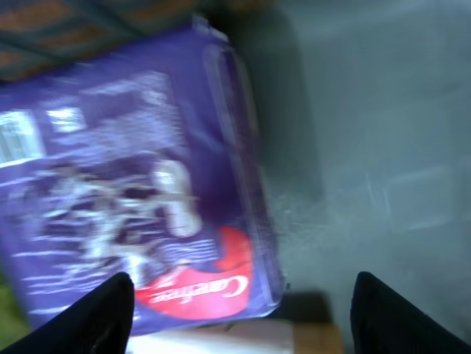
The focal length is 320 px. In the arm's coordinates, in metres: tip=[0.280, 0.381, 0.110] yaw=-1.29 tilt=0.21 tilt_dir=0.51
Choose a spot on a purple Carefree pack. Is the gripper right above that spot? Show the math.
Purple Carefree pack: pixel (118, 177)
Going straight down, the gripper lands at: (237, 243)
Offset right in the picture ≈ -0.046 m
Offset up in the picture ≈ 0.026 m
Picture right, in the arm's axes = (cos(yaw), sin(yaw)) = (cos(-1.29), sin(-1.29)) = (0.277, -0.961)
Picture up, in the arm's axes = (-sin(yaw), cos(yaw)) = (0.961, 0.277)
Move = offset right * picture right + offset up * picture up = -0.046 * (0.277, -0.961) + 0.026 * (0.961, 0.277) = (0.012, 0.051) m
Goal = tip + move = (0.280, 0.381) + (0.012, 0.051) = (0.292, 0.432) m
Distance to move = sqrt(0.012^2 + 0.051^2) = 0.052 m
Lined up (within 0.02 m)? 0.052 >= 0.02, so no
